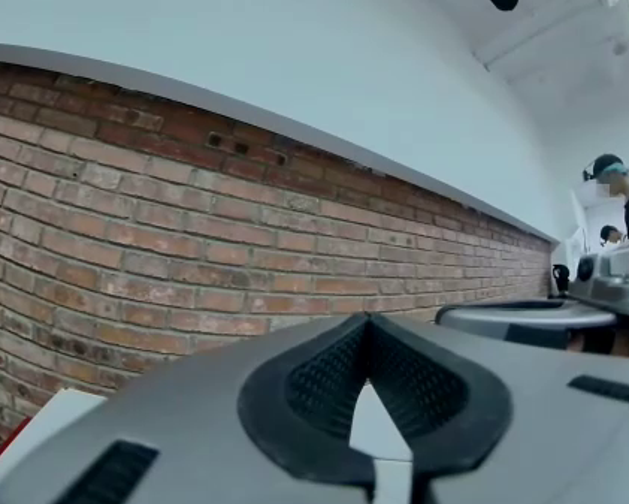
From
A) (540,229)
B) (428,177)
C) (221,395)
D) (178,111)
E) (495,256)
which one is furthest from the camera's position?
(540,229)

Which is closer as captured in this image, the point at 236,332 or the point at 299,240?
the point at 236,332

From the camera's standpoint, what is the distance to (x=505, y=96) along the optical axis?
1270mm

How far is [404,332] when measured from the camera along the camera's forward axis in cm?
9.4

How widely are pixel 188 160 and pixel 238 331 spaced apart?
18.06 inches

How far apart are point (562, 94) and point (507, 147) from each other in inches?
69.65

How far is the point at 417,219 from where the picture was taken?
867 mm

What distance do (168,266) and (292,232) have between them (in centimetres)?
33.5

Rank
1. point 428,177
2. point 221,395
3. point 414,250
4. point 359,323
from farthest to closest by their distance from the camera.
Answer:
point 414,250 → point 428,177 → point 359,323 → point 221,395

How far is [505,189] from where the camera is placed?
3.386 ft

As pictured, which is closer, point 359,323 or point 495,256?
point 359,323

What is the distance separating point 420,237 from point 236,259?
0.698 metres

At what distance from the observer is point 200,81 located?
1.401 feet

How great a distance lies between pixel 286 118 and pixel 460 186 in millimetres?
773

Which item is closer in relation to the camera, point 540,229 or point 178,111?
point 178,111

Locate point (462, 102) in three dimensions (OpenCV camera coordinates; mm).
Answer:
(804, -817, 893)

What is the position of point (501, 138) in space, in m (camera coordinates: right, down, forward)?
(1.281, -0.751, 1.086)

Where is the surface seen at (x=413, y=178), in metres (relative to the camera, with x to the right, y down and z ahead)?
(0.368, -0.270, 0.760)

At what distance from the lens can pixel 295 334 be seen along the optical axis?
0.101m

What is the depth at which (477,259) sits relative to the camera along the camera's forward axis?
1.049m

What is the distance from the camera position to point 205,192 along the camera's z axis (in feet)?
1.877

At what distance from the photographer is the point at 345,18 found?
0.593m

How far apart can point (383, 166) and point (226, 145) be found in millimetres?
501
